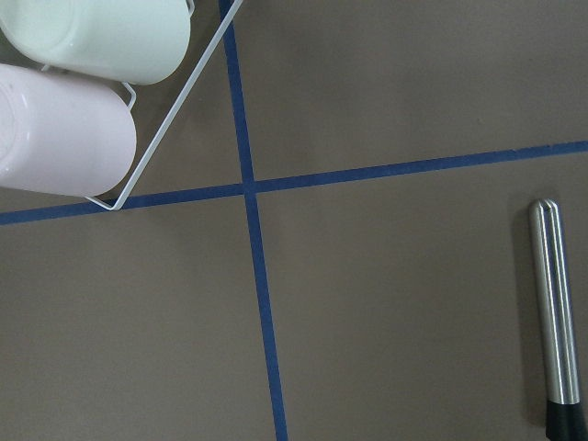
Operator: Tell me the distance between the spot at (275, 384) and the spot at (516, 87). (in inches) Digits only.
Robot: 13.1
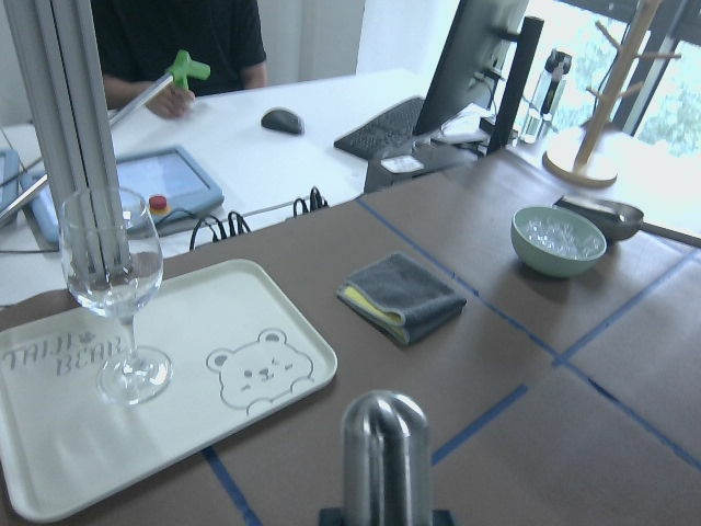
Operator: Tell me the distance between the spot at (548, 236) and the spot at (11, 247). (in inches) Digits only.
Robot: 24.4
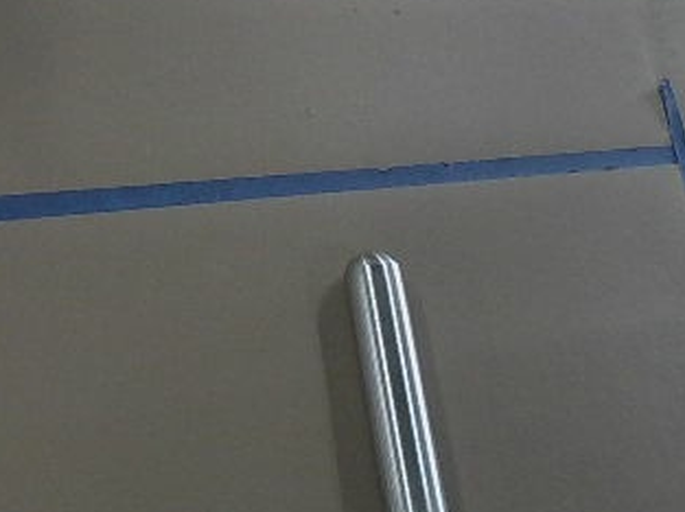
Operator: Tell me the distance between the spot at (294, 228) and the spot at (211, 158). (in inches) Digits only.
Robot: 1.8
